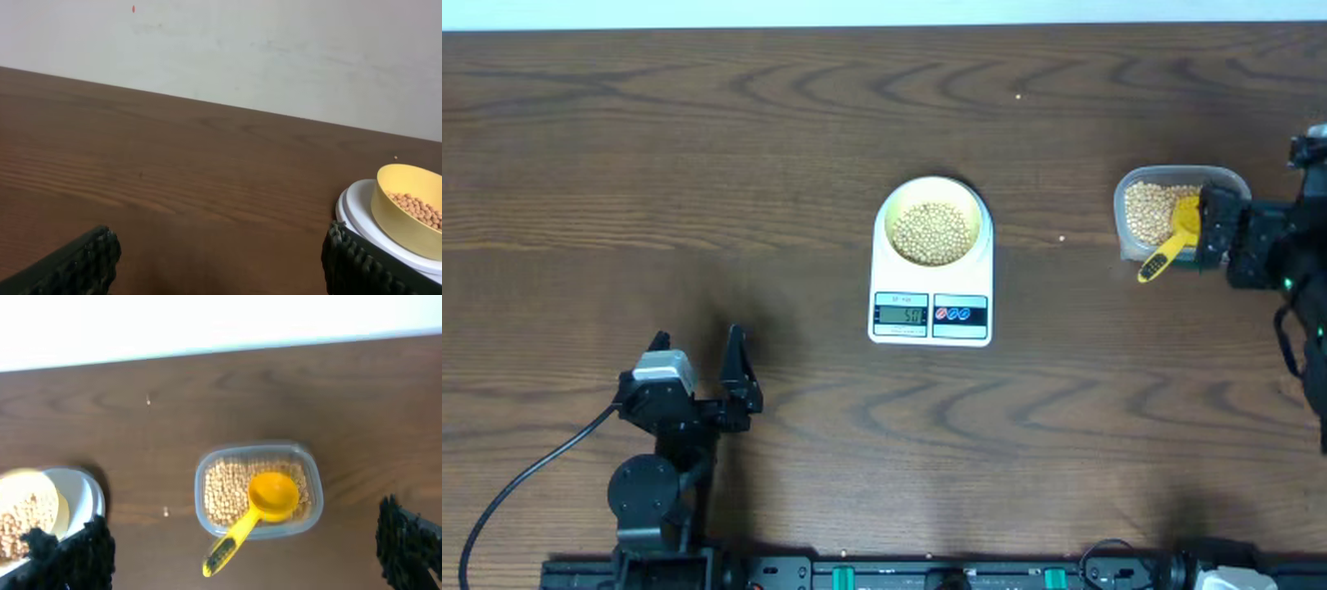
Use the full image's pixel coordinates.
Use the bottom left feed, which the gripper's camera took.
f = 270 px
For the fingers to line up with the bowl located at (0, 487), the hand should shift 31.2 cm left.
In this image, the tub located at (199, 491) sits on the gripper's left.
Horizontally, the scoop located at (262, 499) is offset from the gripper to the right.
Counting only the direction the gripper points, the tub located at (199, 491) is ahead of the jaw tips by 21.2 cm.
